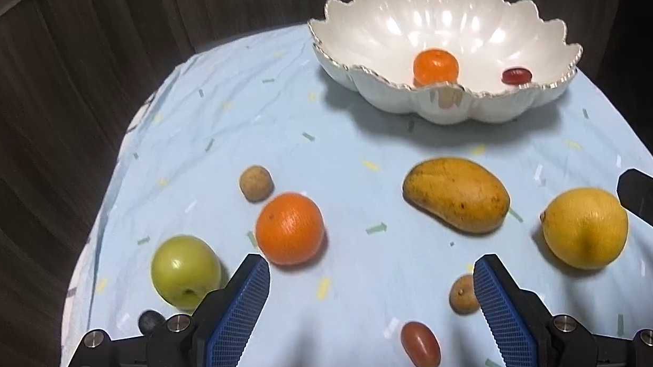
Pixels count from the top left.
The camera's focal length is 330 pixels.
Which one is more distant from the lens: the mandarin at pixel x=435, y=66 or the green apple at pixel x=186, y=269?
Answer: mandarin
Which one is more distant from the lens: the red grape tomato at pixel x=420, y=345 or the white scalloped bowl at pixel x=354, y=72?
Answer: white scalloped bowl
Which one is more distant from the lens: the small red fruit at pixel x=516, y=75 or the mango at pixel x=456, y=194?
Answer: small red fruit
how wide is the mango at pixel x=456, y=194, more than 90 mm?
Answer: No
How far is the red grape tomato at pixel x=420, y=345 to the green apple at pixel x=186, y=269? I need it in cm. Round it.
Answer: 14
